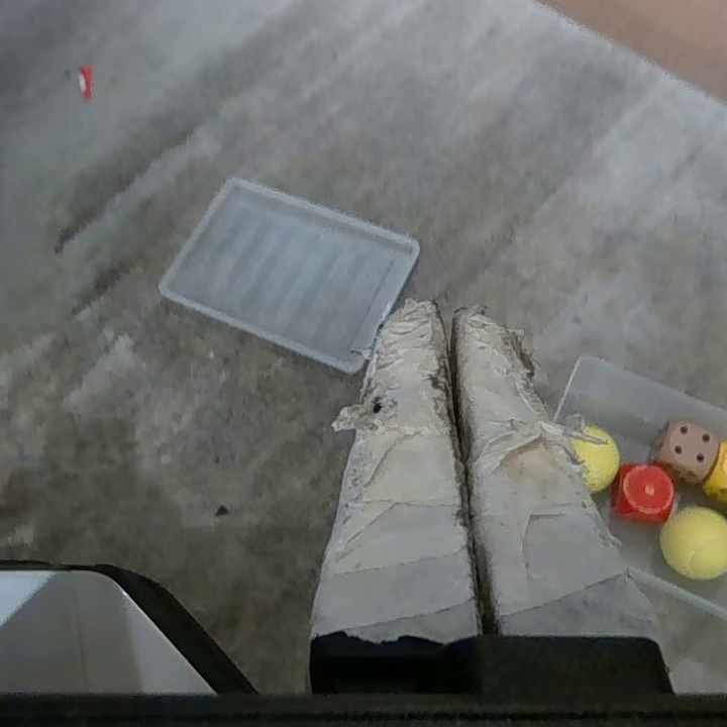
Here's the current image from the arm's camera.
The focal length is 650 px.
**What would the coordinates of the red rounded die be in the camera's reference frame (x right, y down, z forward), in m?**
(0.246, 0.114, 0.614)

